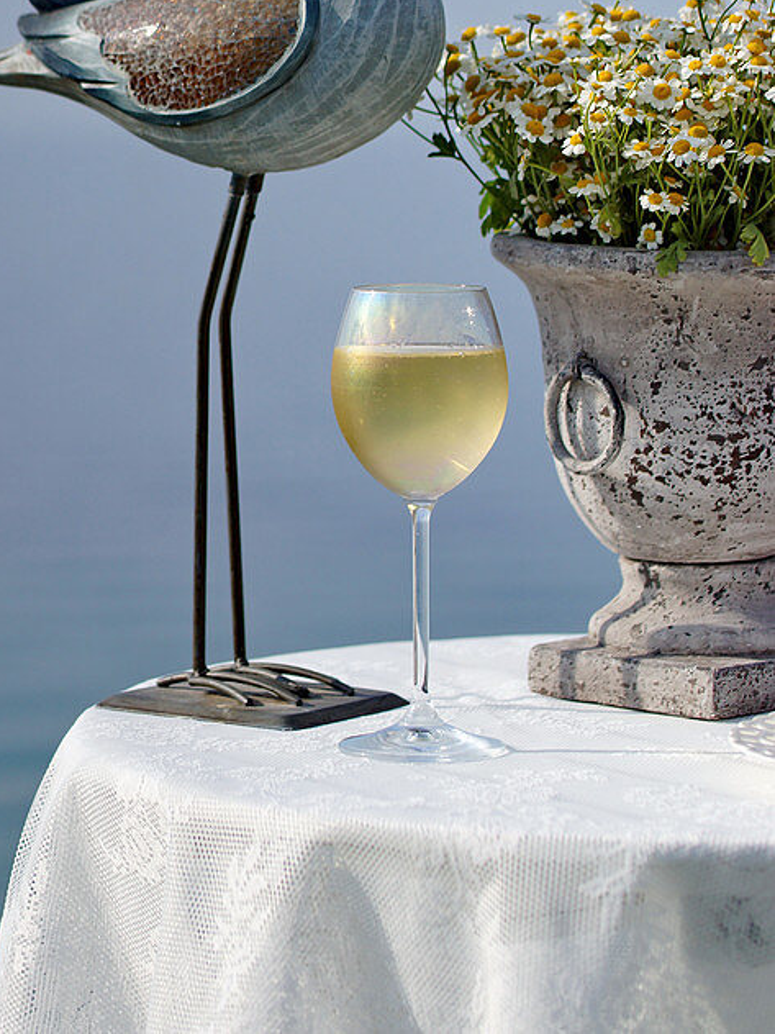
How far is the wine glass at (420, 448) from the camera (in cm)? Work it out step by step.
Edges: (420, 284), (420, 760)
True span ≈ 21.8 cm
Apparent span = 760 - 284 = 476 px
Focal length ≈ 6510 px
Distance from the camera = focal length · true span / apparent span = 6510 · 21.8 / 476 = 298.1 cm
